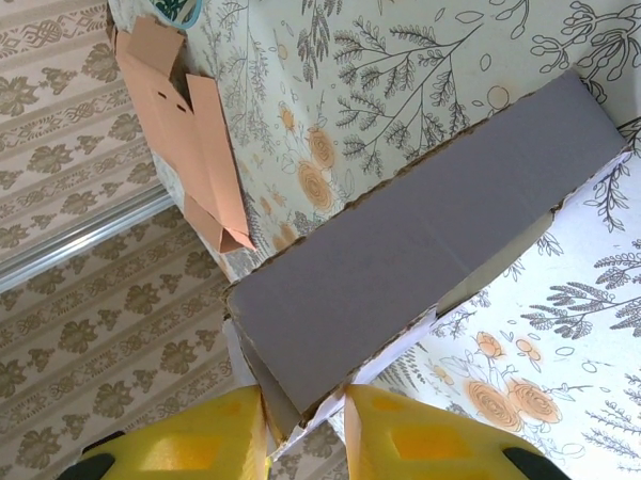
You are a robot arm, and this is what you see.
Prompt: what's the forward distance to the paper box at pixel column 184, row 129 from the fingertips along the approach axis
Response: In the gripper's forward direction, the gap from the tips to the paper box at pixel column 184, row 129 measures 393 mm.

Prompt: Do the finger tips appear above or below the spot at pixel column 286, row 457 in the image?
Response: In the image, the finger tips are above the spot at pixel column 286, row 457.

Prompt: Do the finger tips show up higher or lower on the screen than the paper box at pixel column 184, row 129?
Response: In the photo, the finger tips appear lower than the paper box at pixel column 184, row 129.

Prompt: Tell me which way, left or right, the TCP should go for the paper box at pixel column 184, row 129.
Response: Measured against the claw, the paper box at pixel column 184, row 129 lies left.

